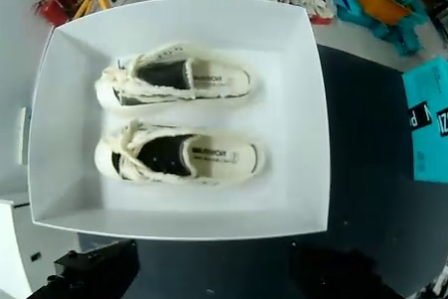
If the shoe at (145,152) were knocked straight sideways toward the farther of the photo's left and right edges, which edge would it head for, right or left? Right
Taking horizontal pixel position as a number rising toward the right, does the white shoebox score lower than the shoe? No
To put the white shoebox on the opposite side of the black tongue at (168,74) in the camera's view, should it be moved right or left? Left
